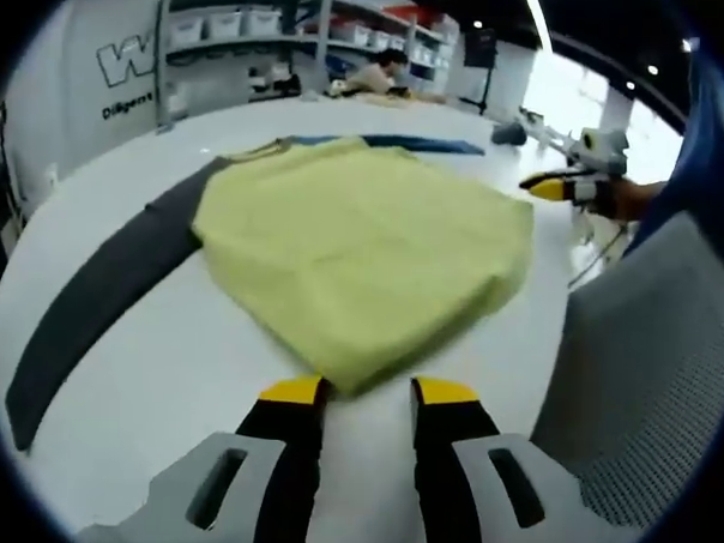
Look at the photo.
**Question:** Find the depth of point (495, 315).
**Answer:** Around 170 mm.

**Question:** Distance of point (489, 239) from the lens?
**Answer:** Close to 239 mm.

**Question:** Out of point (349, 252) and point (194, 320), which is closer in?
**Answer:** Point (194, 320) is in front.

